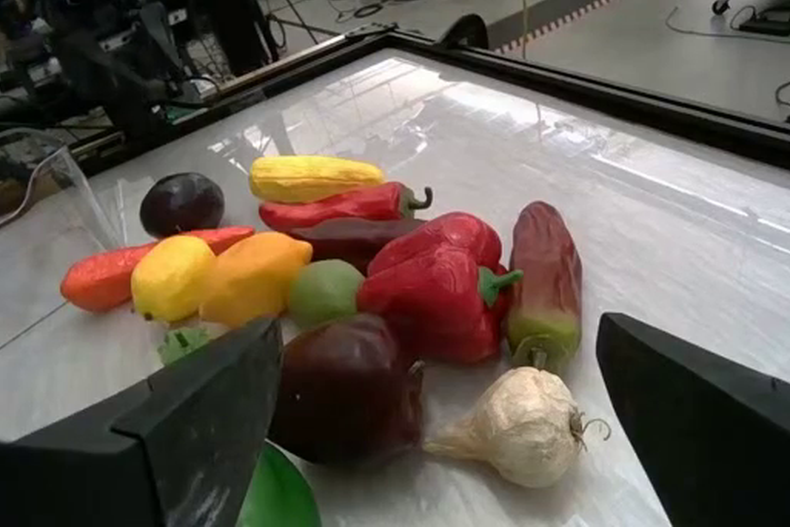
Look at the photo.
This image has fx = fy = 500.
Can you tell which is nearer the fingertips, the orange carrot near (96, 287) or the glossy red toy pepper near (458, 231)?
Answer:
glossy red toy pepper
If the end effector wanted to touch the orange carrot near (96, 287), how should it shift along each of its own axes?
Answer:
left by 22.9 cm, then down by 9.4 cm, then forward by 23.5 cm
